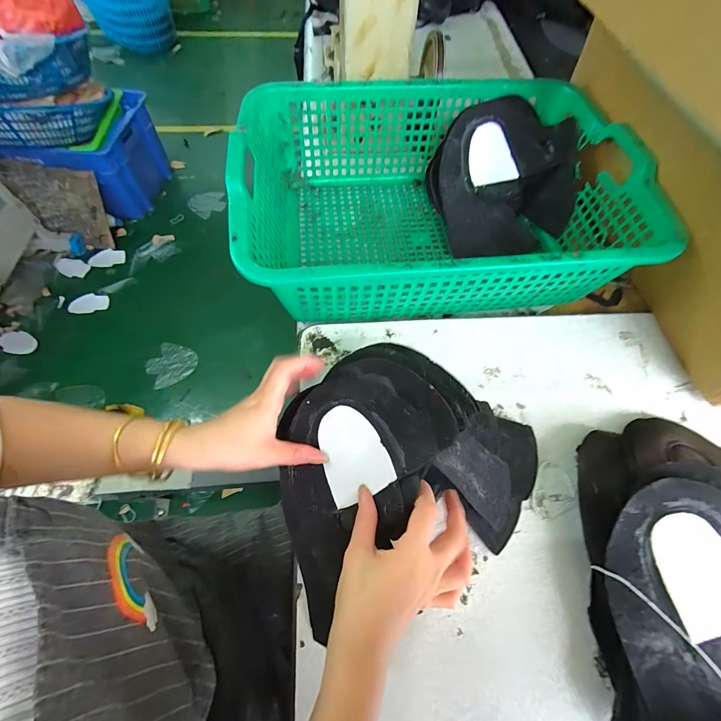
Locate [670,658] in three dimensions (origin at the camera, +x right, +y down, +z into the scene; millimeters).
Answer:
(248, 239, 269)

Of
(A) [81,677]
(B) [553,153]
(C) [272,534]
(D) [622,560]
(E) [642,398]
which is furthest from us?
(B) [553,153]

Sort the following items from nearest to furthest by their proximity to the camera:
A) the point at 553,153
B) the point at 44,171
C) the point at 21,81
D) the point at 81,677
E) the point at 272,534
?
the point at 81,677, the point at 272,534, the point at 553,153, the point at 21,81, the point at 44,171

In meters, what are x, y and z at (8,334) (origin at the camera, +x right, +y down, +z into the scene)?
(-1.334, -0.100, 1.274)

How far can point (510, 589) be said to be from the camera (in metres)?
0.318

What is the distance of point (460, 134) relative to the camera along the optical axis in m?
0.515

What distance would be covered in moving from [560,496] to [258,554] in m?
0.367

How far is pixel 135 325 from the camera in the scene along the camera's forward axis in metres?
1.419

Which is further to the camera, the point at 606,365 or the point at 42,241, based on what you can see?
the point at 42,241

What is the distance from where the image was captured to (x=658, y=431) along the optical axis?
0.374 metres

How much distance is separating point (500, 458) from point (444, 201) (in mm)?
379

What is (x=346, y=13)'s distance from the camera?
0.488 meters

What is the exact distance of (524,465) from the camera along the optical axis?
1.170 feet

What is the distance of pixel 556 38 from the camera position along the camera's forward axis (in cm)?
96.2

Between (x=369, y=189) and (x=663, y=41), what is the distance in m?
0.477

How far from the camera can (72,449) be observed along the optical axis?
0.284 meters

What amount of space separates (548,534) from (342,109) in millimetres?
607

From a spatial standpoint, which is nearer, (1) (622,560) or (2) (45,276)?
(1) (622,560)

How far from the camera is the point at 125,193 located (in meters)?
1.437

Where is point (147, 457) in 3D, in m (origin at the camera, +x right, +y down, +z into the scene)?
(-0.184, 0.084, 0.289)

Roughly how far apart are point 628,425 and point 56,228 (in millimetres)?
2069

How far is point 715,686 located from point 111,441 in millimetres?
528

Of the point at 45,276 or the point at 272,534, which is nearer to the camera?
the point at 272,534
